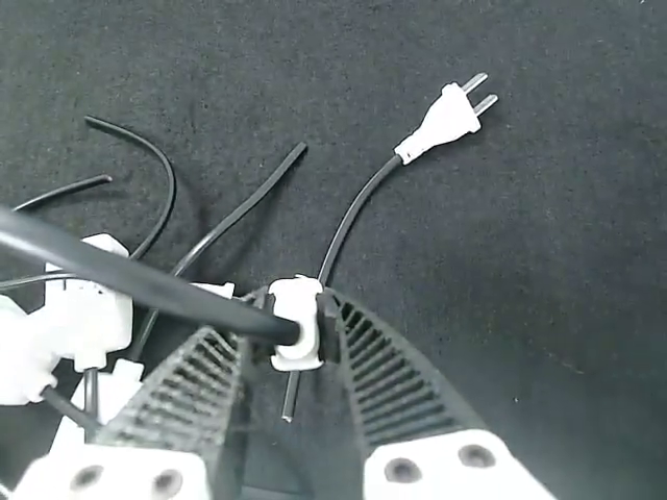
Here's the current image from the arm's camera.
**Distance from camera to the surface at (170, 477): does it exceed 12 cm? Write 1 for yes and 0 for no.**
0

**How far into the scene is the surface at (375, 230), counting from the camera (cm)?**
Estimated at 22.1 cm.

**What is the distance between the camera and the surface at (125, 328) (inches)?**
It's 8.0 in away.

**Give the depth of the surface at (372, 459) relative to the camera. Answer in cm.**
Maybe 7.6 cm.

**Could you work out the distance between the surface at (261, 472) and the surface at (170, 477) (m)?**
The distance is about 0.136 m.

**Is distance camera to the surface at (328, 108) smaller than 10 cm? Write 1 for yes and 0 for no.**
0

